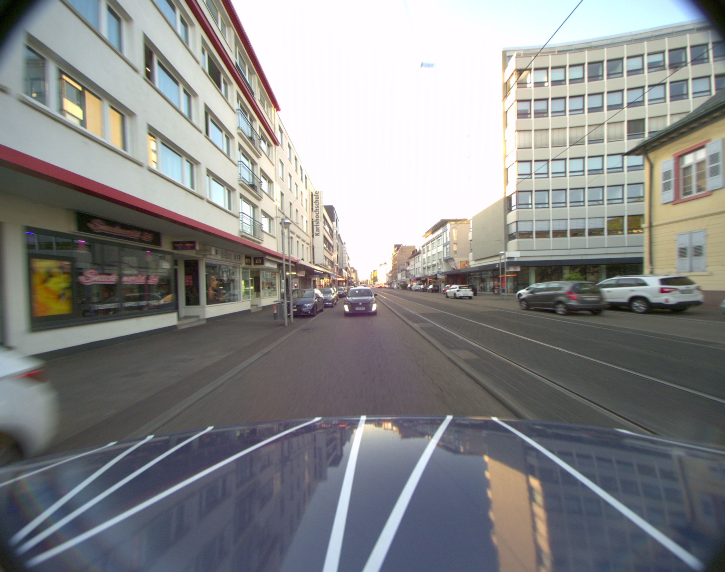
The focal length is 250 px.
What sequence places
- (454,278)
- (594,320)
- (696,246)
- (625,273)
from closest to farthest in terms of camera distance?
1. (594,320)
2. (696,246)
3. (625,273)
4. (454,278)

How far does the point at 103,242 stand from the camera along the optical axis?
6476mm

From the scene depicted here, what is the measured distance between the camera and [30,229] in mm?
5150

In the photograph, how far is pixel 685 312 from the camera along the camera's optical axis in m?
11.2

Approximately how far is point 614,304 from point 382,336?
9.81 metres

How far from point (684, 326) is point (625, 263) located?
75.4 ft

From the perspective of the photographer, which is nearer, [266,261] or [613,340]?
[613,340]

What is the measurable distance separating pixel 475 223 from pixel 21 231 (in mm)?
39823

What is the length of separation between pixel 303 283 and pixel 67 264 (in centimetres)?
2240

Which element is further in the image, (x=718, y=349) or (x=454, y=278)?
(x=454, y=278)

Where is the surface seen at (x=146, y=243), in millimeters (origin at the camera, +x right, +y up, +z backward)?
(-6602, 1361, -7738)

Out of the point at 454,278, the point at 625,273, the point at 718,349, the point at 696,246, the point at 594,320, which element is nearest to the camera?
the point at 718,349

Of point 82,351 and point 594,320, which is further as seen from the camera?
point 594,320

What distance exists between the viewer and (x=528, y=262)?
2578cm

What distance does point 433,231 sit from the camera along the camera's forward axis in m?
62.9

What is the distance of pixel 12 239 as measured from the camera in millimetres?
4864

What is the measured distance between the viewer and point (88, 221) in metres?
6.13

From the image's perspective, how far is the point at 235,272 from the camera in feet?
45.1

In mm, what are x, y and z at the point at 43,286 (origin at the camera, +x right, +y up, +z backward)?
(-6791, 54, -5391)

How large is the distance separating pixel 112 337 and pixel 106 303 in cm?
333

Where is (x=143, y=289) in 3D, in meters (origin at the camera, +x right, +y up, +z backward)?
(-6.79, -0.02, -7.83)

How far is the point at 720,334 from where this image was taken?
24.9 ft

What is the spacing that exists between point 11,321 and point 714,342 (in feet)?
52.2
